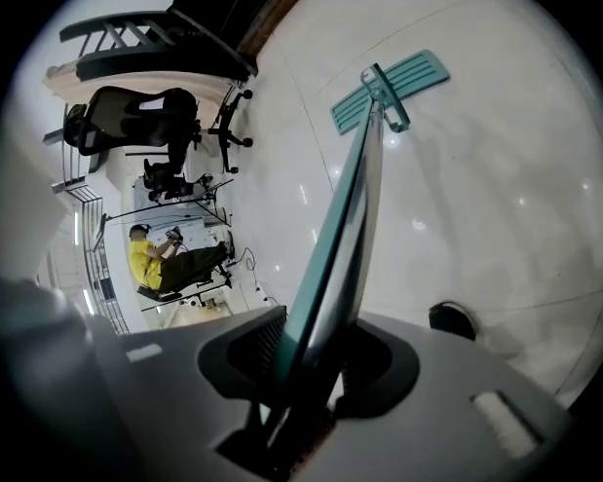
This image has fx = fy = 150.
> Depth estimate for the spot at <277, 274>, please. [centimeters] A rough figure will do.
Its depth is about 94 centimeters.
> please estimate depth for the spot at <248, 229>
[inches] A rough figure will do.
It's about 46 inches away.
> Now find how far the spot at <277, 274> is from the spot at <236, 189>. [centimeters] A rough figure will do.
~86 centimeters
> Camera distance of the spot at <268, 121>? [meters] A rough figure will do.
About 0.66 meters from the camera.
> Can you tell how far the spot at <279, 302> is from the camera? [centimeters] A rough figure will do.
That's 103 centimeters.
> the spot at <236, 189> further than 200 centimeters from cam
No
